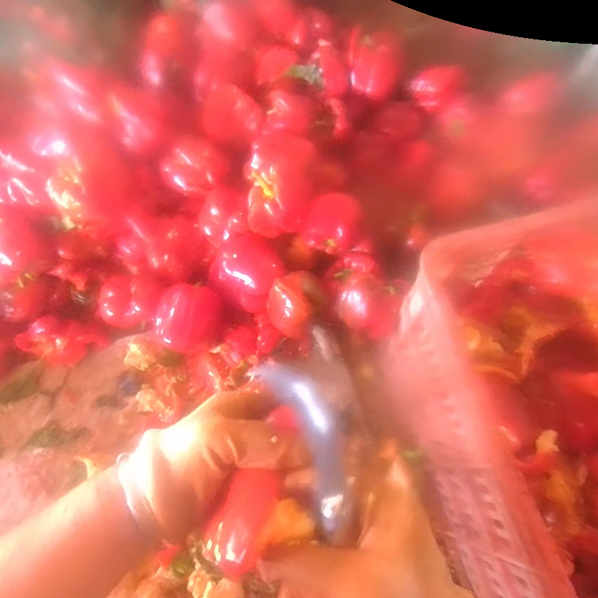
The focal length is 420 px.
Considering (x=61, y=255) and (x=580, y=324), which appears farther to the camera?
(x=61, y=255)

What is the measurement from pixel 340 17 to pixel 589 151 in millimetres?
493

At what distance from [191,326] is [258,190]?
0.227 m

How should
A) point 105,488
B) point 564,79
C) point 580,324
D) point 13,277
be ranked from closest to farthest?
point 105,488, point 580,324, point 13,277, point 564,79

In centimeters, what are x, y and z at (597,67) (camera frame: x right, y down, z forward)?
(48.6, -37.6, 67.6)

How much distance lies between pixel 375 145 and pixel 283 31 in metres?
0.268

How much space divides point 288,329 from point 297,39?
53.4cm

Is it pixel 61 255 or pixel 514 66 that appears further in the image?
pixel 514 66

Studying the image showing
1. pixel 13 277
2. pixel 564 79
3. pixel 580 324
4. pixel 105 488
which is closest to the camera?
pixel 105 488

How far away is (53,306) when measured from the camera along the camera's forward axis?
25.97 inches

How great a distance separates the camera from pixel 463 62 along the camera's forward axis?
0.763 meters

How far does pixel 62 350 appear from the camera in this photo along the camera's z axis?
0.656m

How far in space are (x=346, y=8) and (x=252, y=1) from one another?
172 mm

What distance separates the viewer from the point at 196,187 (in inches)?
25.98

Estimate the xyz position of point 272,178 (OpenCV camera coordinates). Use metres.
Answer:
(-0.040, -0.180, 0.621)

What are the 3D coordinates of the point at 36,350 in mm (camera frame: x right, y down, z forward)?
(-416, 81, 658)

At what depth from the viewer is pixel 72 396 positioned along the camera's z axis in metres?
0.653

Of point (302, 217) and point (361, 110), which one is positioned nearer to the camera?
point (302, 217)

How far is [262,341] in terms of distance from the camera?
0.646 m

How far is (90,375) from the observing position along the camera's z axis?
0.663m

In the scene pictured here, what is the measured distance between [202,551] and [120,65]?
922mm

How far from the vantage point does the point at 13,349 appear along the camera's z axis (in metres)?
0.650

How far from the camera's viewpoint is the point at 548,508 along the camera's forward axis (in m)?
0.382
